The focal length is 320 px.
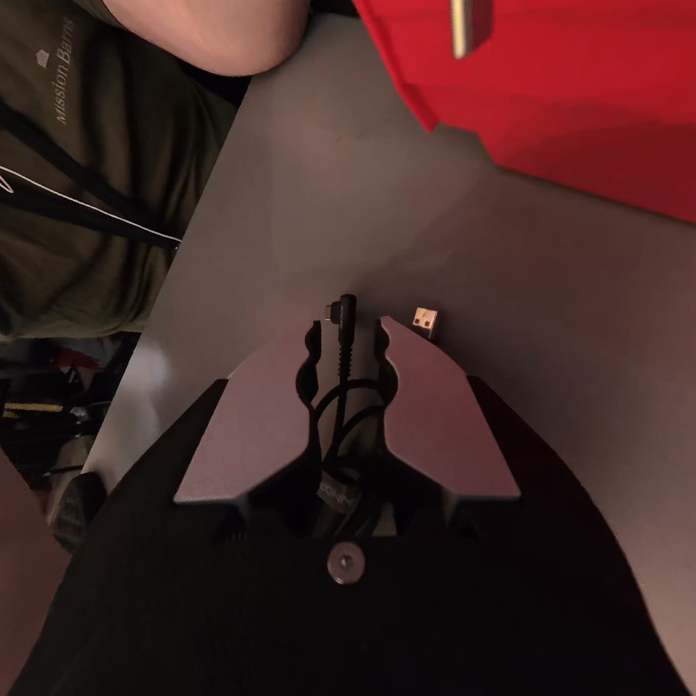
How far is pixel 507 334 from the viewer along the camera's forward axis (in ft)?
0.404

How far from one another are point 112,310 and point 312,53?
0.324m

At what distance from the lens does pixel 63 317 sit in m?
0.337

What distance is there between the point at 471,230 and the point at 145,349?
1.009 ft

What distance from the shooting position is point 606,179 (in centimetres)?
9.5

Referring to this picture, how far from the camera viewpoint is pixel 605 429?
4.06 inches

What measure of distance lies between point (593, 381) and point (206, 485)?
12.0 centimetres

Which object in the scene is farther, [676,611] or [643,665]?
[676,611]

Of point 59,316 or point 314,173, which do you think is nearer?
point 314,173

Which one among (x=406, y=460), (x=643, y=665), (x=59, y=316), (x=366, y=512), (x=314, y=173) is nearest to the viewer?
(x=643, y=665)

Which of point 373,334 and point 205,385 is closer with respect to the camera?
point 373,334

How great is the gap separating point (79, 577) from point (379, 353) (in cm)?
9.5

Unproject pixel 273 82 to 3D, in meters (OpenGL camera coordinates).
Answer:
(-0.056, 0.200, -0.235)

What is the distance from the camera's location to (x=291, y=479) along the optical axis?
2.76 inches

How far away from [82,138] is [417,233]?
337mm

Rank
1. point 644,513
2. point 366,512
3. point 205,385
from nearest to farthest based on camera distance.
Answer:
point 644,513 → point 366,512 → point 205,385

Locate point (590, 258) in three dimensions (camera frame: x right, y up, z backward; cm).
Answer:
(8.5, 3.2, -11.0)

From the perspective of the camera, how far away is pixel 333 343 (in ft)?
0.571

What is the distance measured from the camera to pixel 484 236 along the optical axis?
0.132m

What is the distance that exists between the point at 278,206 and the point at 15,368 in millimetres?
2026

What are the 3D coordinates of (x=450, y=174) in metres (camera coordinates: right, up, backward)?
(0.047, 0.081, -0.144)

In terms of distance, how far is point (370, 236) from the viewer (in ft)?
0.547

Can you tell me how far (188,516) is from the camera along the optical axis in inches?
2.42
